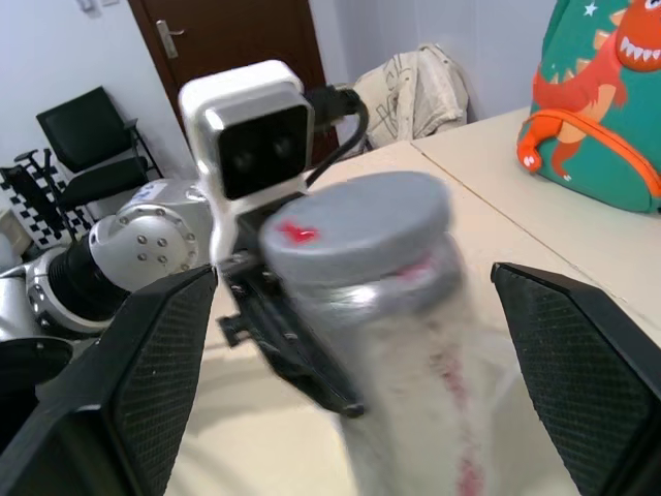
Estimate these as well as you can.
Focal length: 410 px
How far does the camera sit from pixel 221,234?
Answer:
0.187 metres
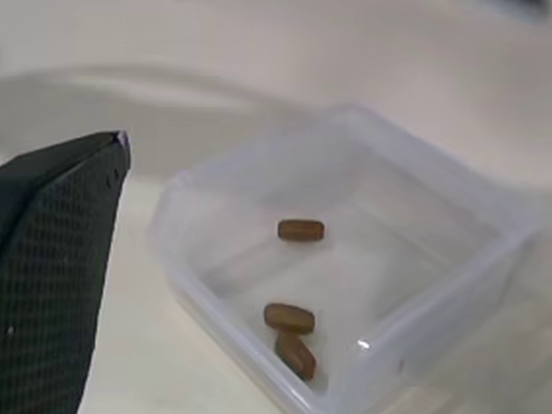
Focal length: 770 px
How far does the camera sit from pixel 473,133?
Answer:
0.389 metres
